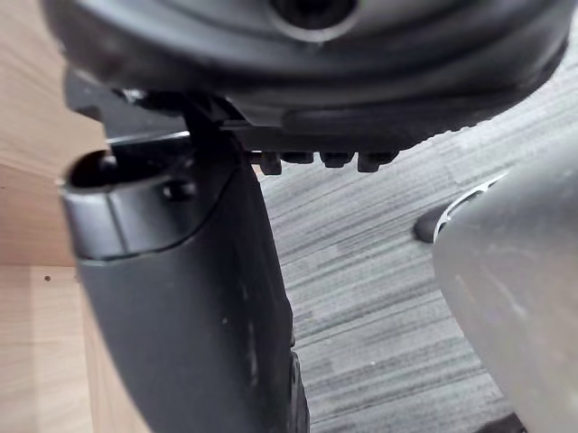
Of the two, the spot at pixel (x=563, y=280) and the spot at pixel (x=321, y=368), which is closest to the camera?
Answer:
the spot at pixel (x=563, y=280)
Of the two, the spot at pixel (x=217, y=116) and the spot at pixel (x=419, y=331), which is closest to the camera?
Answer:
the spot at pixel (x=217, y=116)
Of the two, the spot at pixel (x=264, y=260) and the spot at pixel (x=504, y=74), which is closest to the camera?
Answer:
the spot at pixel (x=504, y=74)
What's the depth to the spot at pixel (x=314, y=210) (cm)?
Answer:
around 64.8 centimeters
